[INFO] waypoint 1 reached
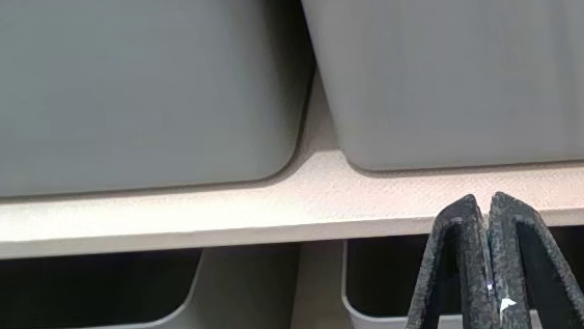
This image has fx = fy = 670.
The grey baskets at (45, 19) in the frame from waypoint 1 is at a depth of 0.360 m.
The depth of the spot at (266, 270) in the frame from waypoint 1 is 0.726 m.
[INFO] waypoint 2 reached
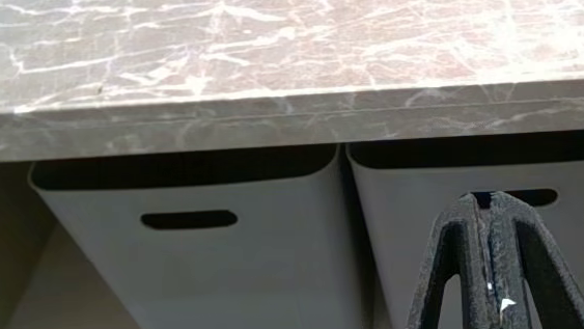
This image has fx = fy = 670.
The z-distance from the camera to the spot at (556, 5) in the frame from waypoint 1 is 0.312 m.
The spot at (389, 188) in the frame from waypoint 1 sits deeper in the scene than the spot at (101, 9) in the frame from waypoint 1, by 0.057 m.
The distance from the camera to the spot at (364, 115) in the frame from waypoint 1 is 0.382 m.
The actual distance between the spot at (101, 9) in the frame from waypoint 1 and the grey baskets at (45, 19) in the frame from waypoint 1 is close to 0.029 m.
